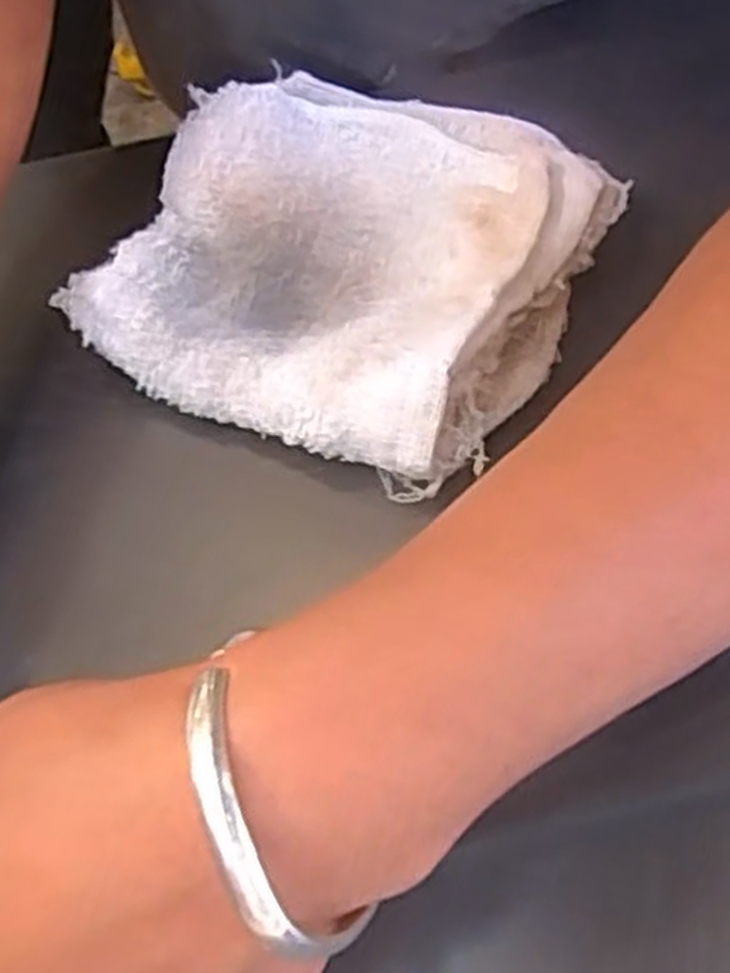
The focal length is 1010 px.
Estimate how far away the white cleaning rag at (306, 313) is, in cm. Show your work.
Opposite edges: (161, 177), (559, 355)
Actual span: about 14.1 cm
Apparent span = sqrt((559 - 161)^2 + (355 - 177)^2) = 436 px
Distance from the camera = focal length * actual span / apparent span = 1010 * 14.1 / 436 = 32.7 cm
